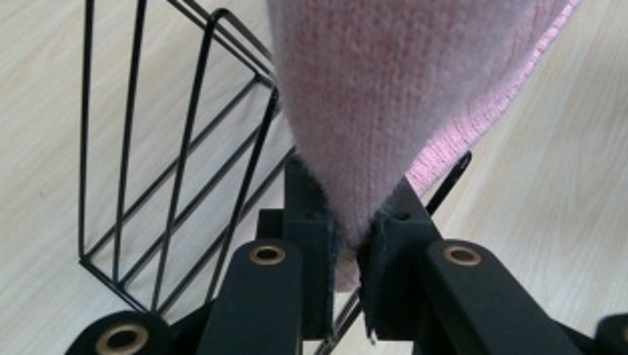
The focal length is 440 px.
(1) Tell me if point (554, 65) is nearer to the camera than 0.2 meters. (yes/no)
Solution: No
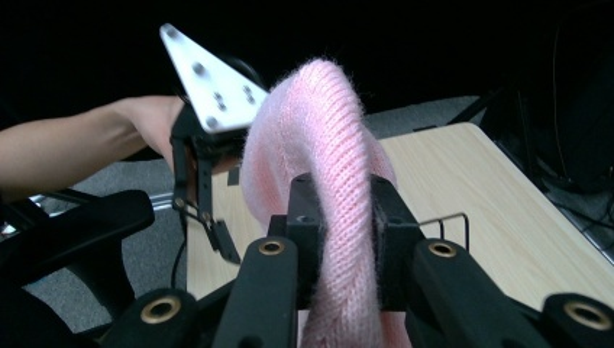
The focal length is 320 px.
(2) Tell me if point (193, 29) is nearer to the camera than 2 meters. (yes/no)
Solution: Yes
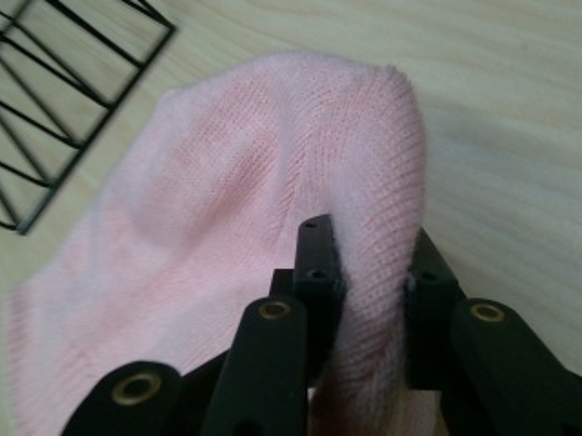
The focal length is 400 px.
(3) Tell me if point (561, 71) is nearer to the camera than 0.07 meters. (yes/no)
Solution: No
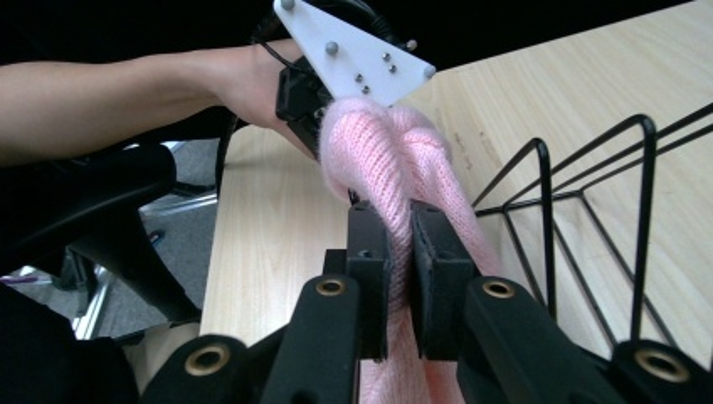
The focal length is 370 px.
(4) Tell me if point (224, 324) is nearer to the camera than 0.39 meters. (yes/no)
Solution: Yes
